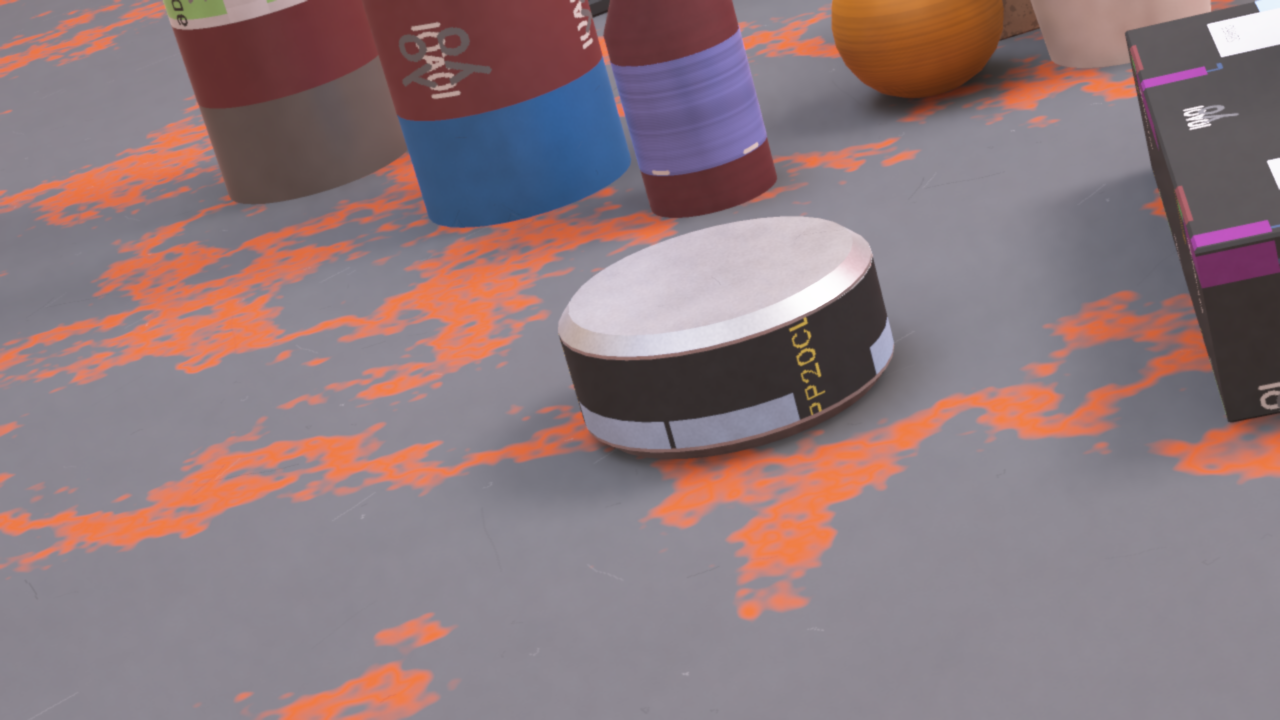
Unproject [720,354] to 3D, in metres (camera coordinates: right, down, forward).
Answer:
(0.020, -0.001, 0.628)

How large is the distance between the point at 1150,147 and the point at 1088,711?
0.282 m

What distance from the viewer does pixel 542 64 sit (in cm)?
86.5

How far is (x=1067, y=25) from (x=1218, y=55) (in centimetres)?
17.2

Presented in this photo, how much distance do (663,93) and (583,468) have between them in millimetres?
195

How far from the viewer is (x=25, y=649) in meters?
0.644

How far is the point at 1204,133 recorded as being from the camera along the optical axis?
2.097 ft

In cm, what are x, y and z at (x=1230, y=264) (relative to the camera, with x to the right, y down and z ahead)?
(13.2, -2.1, 56.8)

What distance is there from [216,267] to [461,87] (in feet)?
0.413

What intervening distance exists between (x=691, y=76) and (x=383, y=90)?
0.216 meters

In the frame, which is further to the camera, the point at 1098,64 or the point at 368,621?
the point at 1098,64

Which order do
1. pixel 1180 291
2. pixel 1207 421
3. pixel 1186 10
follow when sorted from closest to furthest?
pixel 1207 421 < pixel 1180 291 < pixel 1186 10

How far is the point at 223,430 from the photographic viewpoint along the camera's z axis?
0.758 metres

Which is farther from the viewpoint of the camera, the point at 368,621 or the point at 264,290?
the point at 264,290

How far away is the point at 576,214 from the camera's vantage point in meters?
0.867

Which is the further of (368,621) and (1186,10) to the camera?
(1186,10)

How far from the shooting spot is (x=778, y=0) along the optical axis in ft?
3.531

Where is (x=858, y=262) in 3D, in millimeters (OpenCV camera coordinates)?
(56, -25, 651)

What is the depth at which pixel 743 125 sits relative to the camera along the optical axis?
82.5cm

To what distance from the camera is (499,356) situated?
0.755 metres

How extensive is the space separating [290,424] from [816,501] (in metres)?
0.206

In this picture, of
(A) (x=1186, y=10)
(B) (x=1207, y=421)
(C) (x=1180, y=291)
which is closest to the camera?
(B) (x=1207, y=421)

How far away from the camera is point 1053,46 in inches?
34.58
